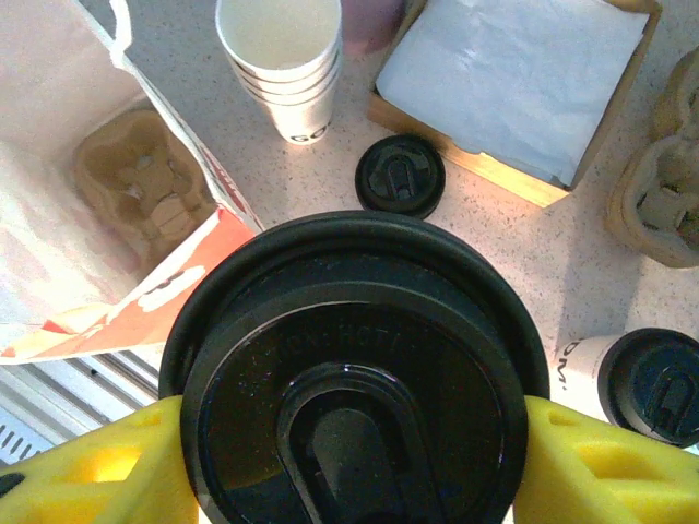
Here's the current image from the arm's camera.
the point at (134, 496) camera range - 0.063 m
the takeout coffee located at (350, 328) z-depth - 0.076 m
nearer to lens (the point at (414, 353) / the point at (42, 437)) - the point at (414, 353)
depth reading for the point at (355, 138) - 0.449 m
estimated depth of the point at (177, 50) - 0.460 m
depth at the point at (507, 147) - 0.413 m
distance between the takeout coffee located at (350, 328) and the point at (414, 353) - 0.013 m
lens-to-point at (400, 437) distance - 0.076 m
